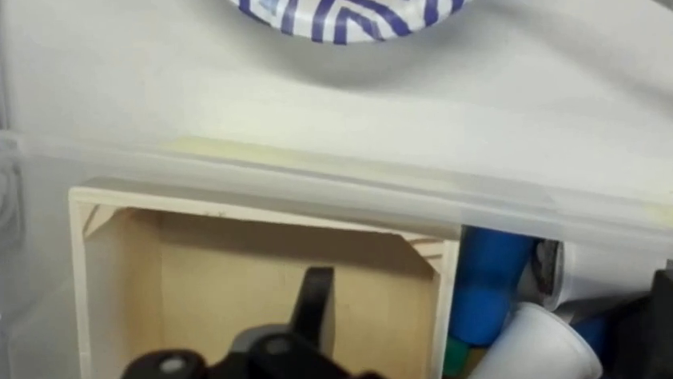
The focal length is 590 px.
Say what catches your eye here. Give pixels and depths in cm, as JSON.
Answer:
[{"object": "small white cup", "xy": [535, 365], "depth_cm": 24.7}]

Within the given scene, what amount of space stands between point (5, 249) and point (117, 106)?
0.342 feet

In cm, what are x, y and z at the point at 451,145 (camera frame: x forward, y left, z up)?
(27.1, -5.4, 2.0)

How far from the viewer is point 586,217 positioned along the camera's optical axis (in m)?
0.238

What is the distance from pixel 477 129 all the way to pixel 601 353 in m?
0.116

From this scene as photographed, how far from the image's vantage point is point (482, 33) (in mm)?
255

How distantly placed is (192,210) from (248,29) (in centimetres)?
10.8

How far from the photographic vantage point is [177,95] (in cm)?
28.5

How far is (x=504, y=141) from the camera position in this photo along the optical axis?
266 mm

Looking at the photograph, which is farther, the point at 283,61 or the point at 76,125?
the point at 76,125

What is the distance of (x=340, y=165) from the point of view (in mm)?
272

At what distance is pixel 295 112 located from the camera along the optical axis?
0.278 m

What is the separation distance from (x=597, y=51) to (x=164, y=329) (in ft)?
0.752

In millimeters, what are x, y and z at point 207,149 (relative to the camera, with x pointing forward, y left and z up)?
(272, 58, 18)

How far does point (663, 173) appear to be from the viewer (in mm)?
259

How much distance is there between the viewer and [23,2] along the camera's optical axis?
0.932ft

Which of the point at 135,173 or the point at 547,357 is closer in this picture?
the point at 135,173

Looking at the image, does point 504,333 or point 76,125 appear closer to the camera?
point 504,333
